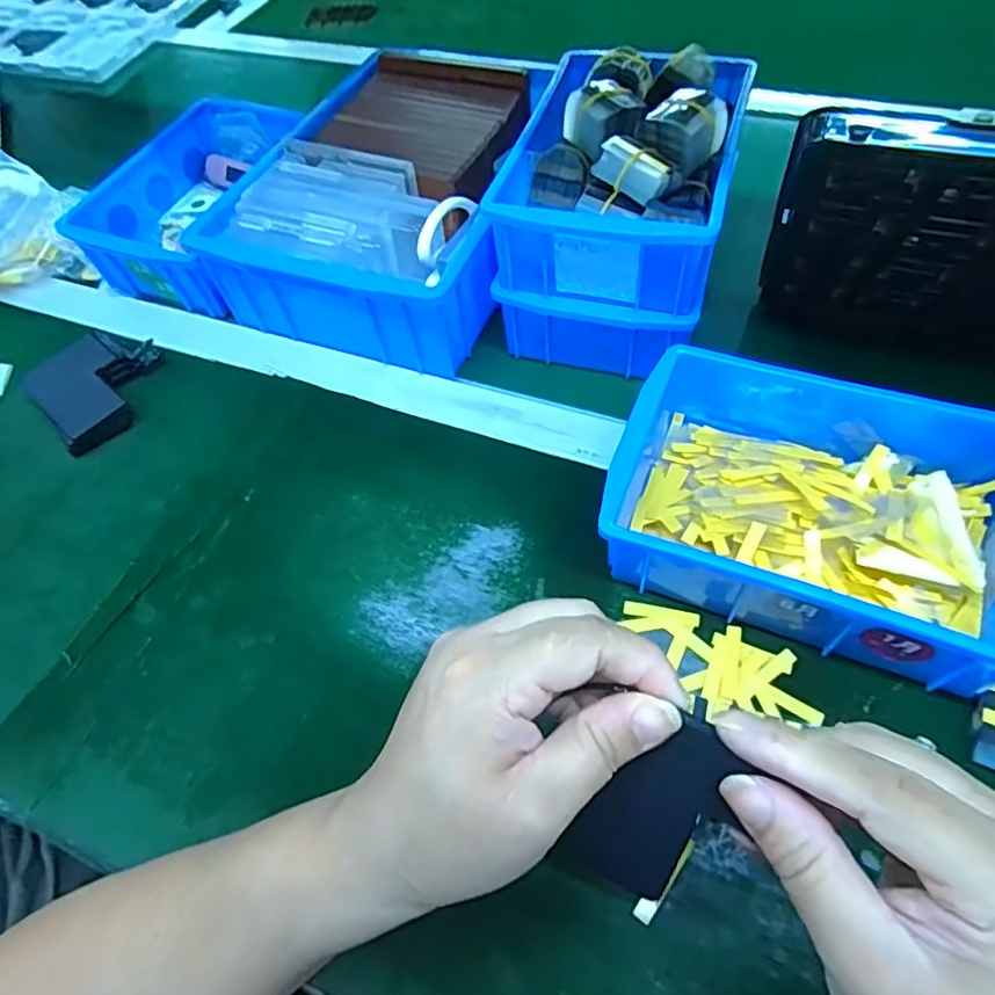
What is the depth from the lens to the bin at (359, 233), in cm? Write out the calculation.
Opposite edges: (182, 239), (492, 295)
Real size across the view ~ 24.9 cm
Size in the image = sqrt((492 - 182)**2 + (295 - 239)**2) = 315 px
Focal length ~ 650 px
Distance = focal length * real size / size in the image = 650 * 24.9 / 315 = 51.4 cm
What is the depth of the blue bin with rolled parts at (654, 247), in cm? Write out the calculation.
Opposite edges: (480, 204), (726, 204)
Real size across the view ~ 15.8 cm
Size in the image = 726 - 480 = 246 px
Distance = focal length * real size / size in the image = 650 * 15.8 / 246 = 41.7 cm
